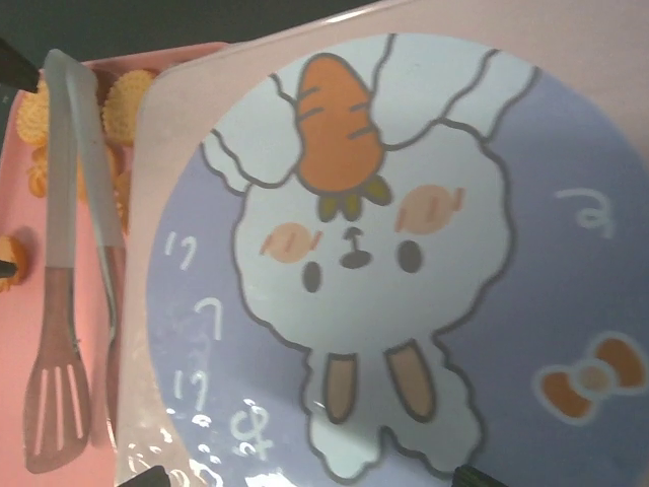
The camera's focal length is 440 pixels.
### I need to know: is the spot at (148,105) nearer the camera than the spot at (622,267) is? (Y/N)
N

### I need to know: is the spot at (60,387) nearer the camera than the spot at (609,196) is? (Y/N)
N

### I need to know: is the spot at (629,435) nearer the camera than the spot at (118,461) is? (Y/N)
Y

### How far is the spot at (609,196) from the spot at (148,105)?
Roughly 16.0 cm.

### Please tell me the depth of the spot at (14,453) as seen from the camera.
That's 27.9 cm.

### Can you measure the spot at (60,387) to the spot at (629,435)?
That's roughly 25.9 cm.

